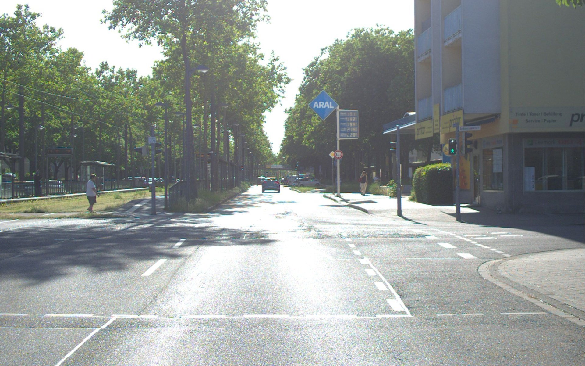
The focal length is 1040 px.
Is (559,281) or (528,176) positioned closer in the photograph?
(559,281)

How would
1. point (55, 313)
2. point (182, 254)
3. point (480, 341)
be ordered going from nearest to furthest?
point (480, 341) → point (55, 313) → point (182, 254)

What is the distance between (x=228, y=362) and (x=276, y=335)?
142 centimetres

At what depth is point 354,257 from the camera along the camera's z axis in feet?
61.9

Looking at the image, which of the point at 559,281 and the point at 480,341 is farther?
the point at 559,281

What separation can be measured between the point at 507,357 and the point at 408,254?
1096 centimetres

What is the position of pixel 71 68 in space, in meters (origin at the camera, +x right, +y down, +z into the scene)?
(-15.23, -7.64, 72.57)

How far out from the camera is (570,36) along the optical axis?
3892 centimetres

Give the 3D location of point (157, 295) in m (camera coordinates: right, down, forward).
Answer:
(-1.67, 1.44, 13.07)

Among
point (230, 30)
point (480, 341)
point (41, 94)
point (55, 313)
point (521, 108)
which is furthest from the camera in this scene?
point (41, 94)

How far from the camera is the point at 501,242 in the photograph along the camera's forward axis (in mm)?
22990

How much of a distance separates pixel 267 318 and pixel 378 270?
18.3 feet

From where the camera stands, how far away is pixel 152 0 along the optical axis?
45.6m

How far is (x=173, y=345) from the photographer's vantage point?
31.1 feet

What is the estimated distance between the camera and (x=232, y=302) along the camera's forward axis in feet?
40.8

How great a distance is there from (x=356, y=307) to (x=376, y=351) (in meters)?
2.98

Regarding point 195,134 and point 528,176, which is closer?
point 528,176

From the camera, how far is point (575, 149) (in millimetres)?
40605

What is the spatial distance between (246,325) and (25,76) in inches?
2132

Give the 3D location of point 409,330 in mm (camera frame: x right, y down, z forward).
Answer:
(1168, 1464, 10207)

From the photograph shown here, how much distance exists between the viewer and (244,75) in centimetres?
6123

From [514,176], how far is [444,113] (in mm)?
6136

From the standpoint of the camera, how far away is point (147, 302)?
1244 centimetres
